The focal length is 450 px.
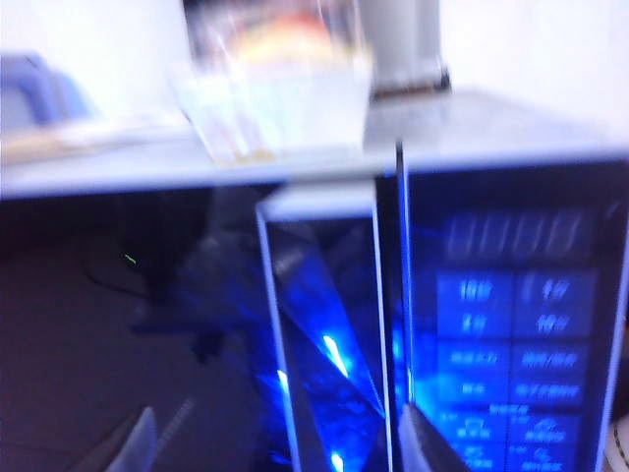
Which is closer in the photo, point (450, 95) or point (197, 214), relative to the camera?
point (197, 214)

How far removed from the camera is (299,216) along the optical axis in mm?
130

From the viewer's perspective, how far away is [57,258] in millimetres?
182

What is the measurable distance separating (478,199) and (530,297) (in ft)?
0.14

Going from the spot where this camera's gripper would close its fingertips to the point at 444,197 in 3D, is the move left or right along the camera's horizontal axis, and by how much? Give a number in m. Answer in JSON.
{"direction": "right", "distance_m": 0.053}

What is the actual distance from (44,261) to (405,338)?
0.15 meters

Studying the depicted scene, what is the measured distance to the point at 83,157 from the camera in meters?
0.22

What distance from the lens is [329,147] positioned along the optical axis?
168 mm

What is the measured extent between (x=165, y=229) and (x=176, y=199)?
13 mm

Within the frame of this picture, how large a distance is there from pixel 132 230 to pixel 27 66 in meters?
0.70

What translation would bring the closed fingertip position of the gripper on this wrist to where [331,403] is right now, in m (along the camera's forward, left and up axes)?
(0.055, -0.013, -0.020)

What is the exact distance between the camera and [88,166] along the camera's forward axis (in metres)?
0.20

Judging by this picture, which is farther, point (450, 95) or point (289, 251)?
point (450, 95)

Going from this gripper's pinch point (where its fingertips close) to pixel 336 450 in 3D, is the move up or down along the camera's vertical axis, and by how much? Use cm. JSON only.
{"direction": "down", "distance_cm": 3.9}

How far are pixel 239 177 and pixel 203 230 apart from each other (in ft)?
0.08

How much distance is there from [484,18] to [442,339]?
48.2 centimetres

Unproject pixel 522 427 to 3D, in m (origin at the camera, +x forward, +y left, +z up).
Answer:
(0.183, -0.082, -0.079)

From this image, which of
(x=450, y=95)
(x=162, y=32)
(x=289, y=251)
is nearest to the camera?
(x=289, y=251)

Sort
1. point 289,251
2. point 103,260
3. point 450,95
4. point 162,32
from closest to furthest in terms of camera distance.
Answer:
point 289,251 < point 103,260 < point 450,95 < point 162,32

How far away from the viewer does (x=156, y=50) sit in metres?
0.74

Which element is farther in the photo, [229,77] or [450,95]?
[450,95]

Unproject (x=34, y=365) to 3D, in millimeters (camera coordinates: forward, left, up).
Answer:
(207, 132, -60)

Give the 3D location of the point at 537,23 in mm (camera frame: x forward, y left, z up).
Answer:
(528, -255, 249)

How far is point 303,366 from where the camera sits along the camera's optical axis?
0.15 meters

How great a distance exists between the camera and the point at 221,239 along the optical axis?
0.16 metres

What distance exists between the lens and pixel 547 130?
0.548 feet

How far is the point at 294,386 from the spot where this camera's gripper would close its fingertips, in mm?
56
